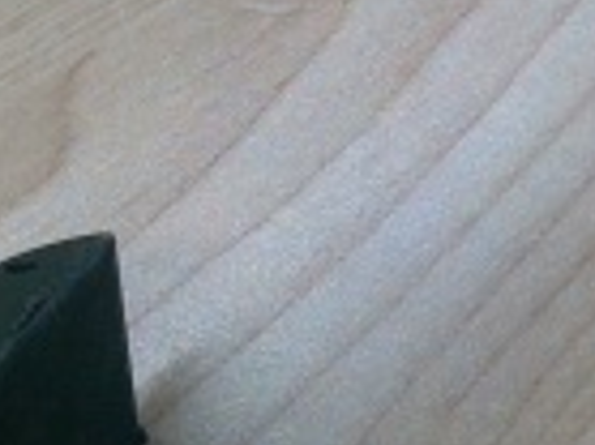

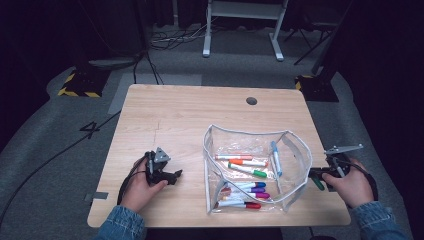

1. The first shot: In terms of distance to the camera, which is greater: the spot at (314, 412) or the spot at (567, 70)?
spot at (567, 70)
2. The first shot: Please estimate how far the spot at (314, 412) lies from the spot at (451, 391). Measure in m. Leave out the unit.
0.016
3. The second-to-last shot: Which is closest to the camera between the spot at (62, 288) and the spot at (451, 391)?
spot at (62, 288)
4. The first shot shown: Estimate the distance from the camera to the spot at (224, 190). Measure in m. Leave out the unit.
0.119
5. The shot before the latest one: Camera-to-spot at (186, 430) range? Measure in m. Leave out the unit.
0.103
